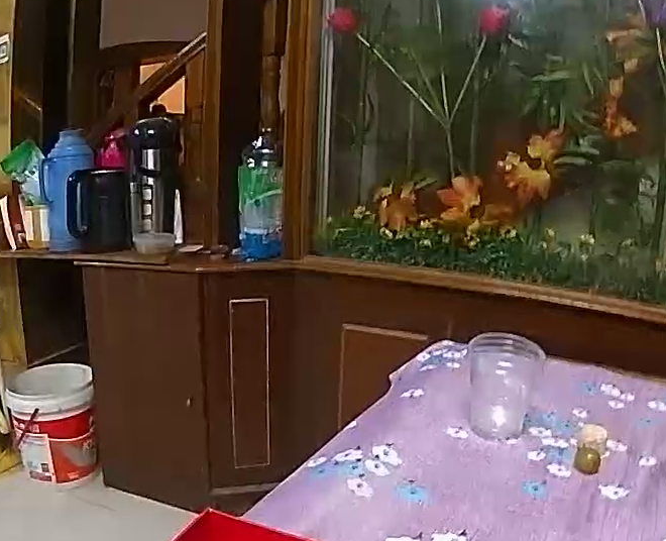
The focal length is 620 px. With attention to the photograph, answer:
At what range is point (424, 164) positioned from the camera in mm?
1539

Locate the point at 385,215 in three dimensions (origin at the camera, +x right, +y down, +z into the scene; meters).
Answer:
(0.133, -0.142, 1.579)

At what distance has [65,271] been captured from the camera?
209.5cm

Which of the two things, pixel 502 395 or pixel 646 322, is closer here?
pixel 502 395

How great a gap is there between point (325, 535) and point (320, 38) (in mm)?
1407

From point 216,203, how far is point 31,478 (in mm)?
1092

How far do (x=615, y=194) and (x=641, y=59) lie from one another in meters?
0.341

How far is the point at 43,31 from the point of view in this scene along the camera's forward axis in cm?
190.5

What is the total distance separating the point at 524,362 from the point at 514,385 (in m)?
0.023

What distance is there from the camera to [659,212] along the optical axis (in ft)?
4.402

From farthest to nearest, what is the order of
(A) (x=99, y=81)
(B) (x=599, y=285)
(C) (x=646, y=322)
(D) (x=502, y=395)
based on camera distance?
(A) (x=99, y=81)
(B) (x=599, y=285)
(C) (x=646, y=322)
(D) (x=502, y=395)

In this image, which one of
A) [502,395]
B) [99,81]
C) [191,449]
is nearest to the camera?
[502,395]

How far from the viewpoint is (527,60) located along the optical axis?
1.385 m

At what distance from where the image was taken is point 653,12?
4.072 feet

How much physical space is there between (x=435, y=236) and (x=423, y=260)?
2.66 inches

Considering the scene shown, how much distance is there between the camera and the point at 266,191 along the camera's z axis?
1586mm

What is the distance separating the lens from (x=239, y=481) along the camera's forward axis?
5.509ft

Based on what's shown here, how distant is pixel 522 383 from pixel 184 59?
5.606 feet

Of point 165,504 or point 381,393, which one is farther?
point 165,504

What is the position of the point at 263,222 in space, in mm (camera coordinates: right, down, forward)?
(-176, -127, 1600)

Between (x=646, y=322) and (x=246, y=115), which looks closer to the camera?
(x=646, y=322)

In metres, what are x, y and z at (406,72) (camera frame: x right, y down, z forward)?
(0.180, -0.511, 1.517)

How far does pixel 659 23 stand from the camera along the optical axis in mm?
1241
